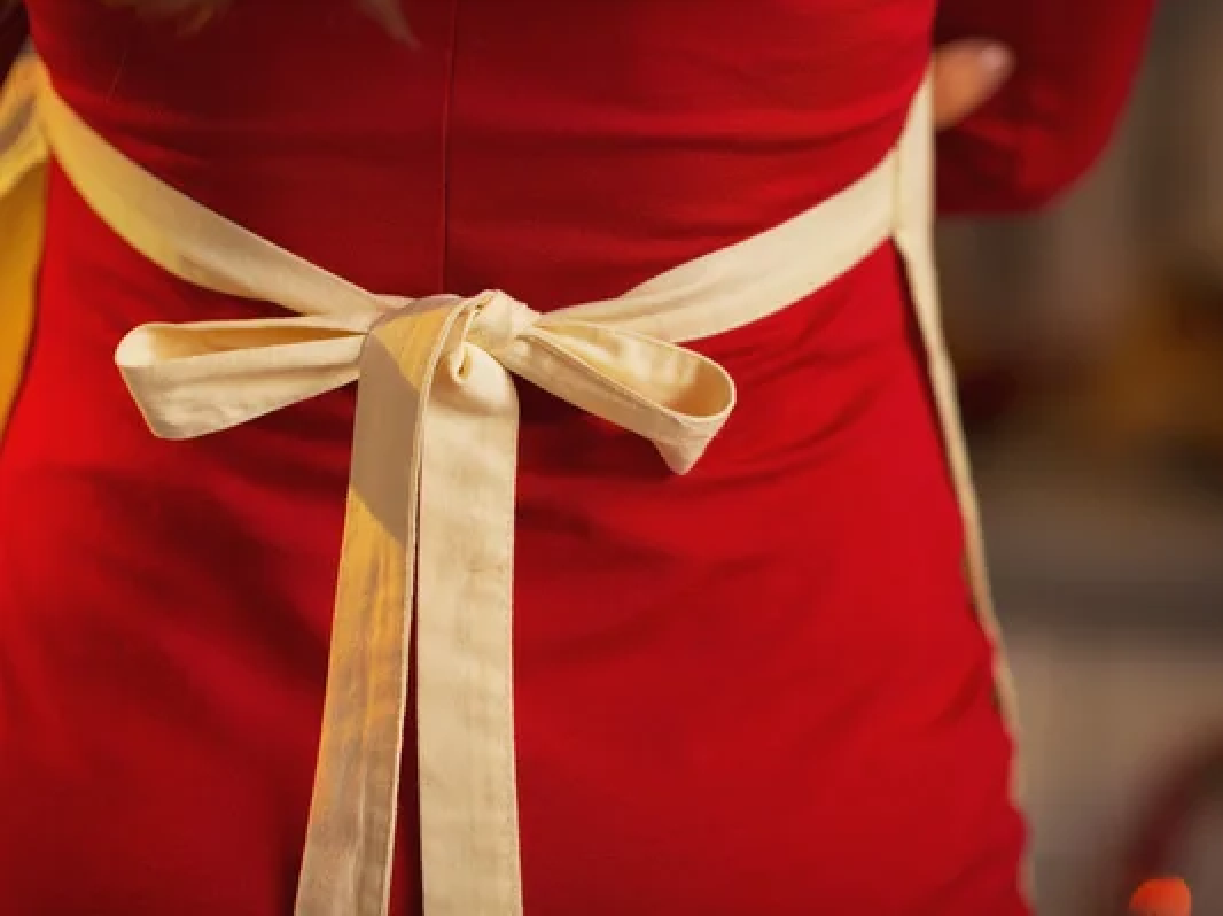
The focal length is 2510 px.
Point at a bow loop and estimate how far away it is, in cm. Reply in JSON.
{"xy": [232, 370], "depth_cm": 85.3}
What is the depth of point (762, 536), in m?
0.895
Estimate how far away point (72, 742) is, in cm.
87.0
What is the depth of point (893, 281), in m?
0.971
